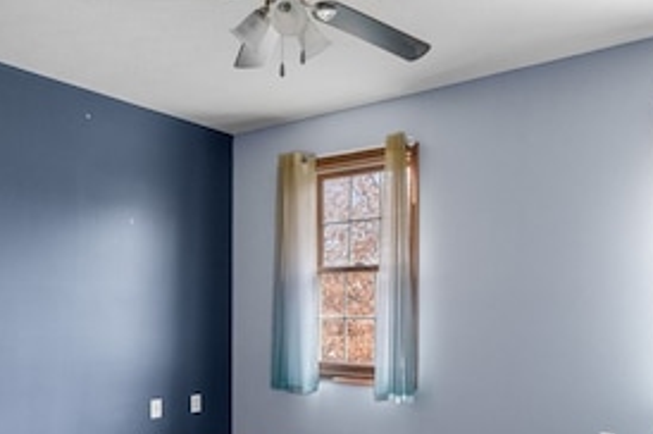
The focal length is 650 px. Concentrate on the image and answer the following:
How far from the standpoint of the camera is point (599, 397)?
3094 millimetres

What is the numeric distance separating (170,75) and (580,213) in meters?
2.48

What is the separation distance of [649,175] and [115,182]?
328cm

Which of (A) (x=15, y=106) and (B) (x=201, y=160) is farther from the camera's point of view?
(B) (x=201, y=160)

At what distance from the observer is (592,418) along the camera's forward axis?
10.2 feet

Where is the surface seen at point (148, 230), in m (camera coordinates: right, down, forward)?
(-1.17, 0.12, 4.72)

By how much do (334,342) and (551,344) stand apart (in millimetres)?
1684

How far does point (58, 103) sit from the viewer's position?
14.3 ft

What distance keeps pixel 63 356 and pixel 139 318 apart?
1.86 ft

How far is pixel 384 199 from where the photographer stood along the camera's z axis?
13.5ft

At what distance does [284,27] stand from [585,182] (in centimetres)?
173

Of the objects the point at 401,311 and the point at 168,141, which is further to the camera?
the point at 168,141

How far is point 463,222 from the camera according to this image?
3827mm

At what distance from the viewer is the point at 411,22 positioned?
127 inches

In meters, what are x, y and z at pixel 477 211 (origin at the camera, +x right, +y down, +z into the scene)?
(0.90, -0.02, 3.77)

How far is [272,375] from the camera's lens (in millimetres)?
4590

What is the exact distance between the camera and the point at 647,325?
298 cm

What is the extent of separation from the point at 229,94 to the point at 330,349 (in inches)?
70.8

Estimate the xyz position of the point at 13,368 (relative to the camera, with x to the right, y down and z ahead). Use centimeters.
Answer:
(-176, 90, 395)

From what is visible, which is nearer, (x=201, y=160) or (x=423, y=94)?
(x=423, y=94)

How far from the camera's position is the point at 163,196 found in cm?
482
